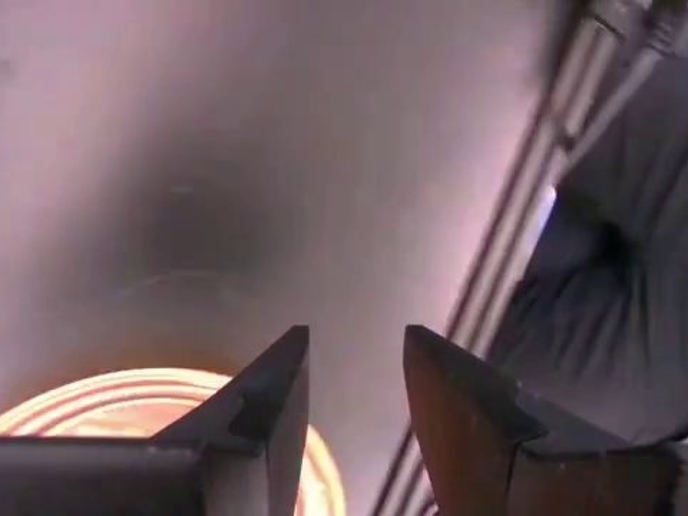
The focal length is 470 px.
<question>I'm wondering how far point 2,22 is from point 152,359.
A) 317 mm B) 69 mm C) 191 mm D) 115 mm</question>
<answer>D)</answer>
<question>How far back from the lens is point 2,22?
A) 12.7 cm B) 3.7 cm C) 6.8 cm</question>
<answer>A)</answer>
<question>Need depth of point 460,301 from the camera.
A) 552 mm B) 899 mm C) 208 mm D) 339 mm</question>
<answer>C)</answer>
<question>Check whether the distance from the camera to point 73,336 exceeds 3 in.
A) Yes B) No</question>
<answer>A)</answer>
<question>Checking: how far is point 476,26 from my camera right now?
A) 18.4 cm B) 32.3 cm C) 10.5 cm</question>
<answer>A)</answer>
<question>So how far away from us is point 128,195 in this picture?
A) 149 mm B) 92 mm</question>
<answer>A)</answer>
